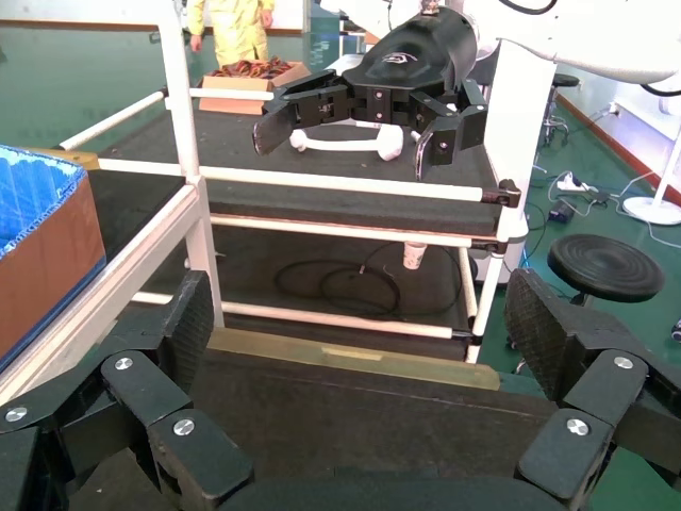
the black stool at <608, 266> distance to camera (meters) = 1.4
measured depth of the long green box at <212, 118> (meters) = not in this picture
